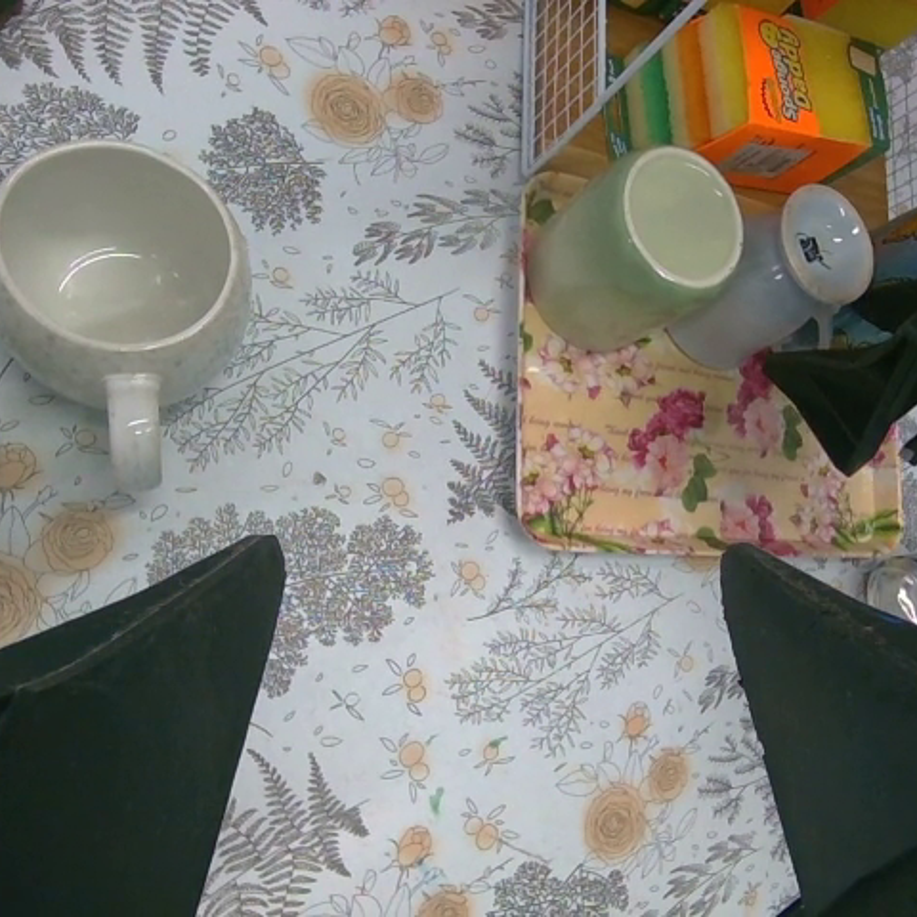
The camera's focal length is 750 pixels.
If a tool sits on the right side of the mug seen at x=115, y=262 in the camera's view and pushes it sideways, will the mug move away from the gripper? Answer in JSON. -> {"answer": "yes"}
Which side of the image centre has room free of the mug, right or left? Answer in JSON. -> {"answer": "right"}
